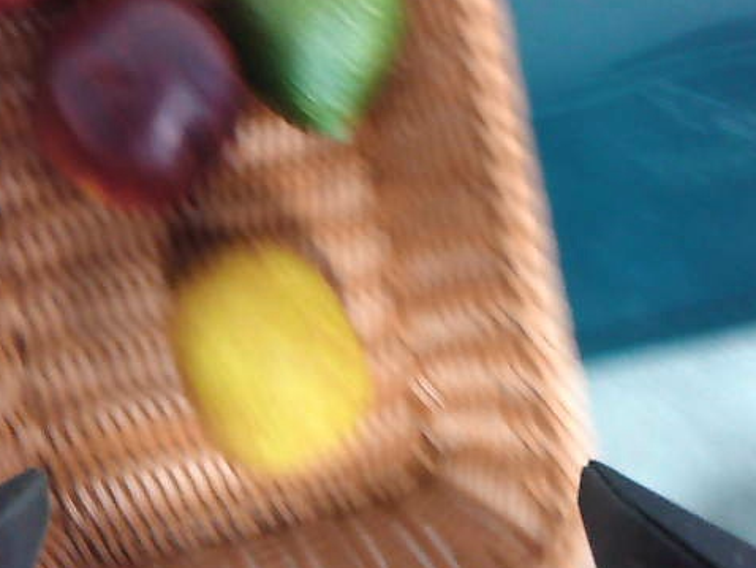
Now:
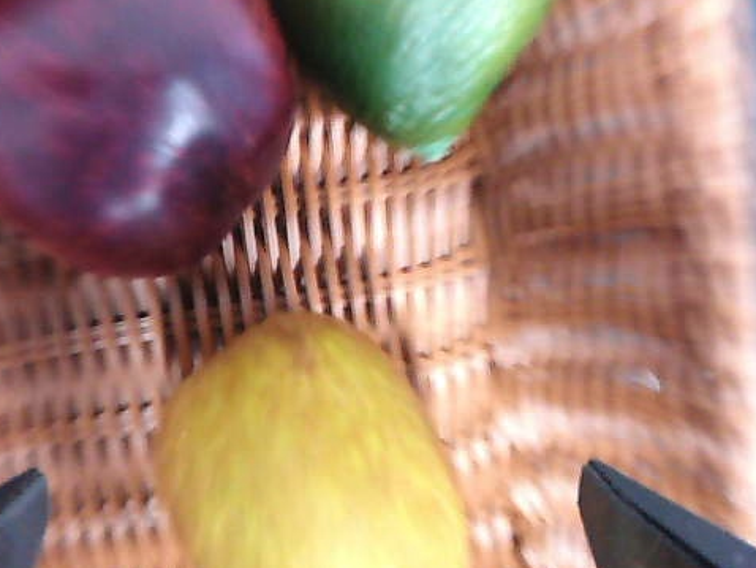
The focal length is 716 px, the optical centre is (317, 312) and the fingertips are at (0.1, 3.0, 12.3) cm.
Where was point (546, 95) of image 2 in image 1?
[406, 103]
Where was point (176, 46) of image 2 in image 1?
[179, 60]
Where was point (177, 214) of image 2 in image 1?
[182, 161]
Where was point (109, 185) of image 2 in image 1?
[143, 139]
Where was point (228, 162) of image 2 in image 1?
[210, 130]
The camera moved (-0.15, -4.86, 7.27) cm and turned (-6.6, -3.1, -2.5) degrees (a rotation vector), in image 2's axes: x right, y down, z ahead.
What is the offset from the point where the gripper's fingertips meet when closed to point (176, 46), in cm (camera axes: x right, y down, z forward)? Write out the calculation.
Match in image 1: (179, 60)
Lens distortion: small
With the camera's turn undone = (179, 60) rotated by (6.6, 3.1, 2.5) degrees = (226, -40)
Shift in y = -40 − 46 = -86 px
Pixels from centre = -40 − 312 = -352 px
Depth = (focal length × move down − pixels from centre × move ahead) ÷ shift = (716 × (-4.86) − (-352) × 7.27) ÷ (-86) = (-3479.76 − (-2559.04)) ÷ (-86) = -920.72 ÷ (-86) = 10.7 cm
Right of the camera = (x − centre x) × depth ÷ focal length = (176 − 317) × 10.7 ÷ 716 = -2.1 cm
Down from the camera = (y − centre y) × depth ÷ focal length = (46 − 312) × 10.7 ÷ 716 = -4.0 cm
Offset = (right, down, depth) − fingertips = (-2.1, -4.0, 10.7) − (0.1, 3.0, 12.3) = (-2.2, -7.0, -1.6) cm
Between the fingers? no
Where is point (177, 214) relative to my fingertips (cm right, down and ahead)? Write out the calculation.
Match in image 1: (182, 161)
Lens distortion: small
With the camera's turn undone = (182, 161) rotated by (6.6, 3.1, 2.5) degrees = (227, 69)
Shift in y = 69 − 214 = -145 px
Pixels from centre = 69 − 312 = -243 px
Depth = (focal length × move down − pixels from centre × move ahead) ÷ shift = (716 × (-4.86) − (-243) × 7.27) ÷ (-145) = (-3479.76 − (-1766.61)) ÷ (-145) = -1713.15 ÷ (-145) = 11.8 cm
Right of the camera = (x − centre x) × depth ÷ focal length = (177 − 317) × 11.8 ÷ 716 = -2.3 cm
Down from the camera = (y − centre y) × depth ÷ focal length = (214 − 312) × 11.8 ÷ 716 = -1.6 cm
Offset = (right, down, depth) − fingertips = (-2.3, -1.6, 11.8) − (0.1, 3.0, 12.3) = (-2.4, -4.6, -0.5) cm
Between the fingers? no
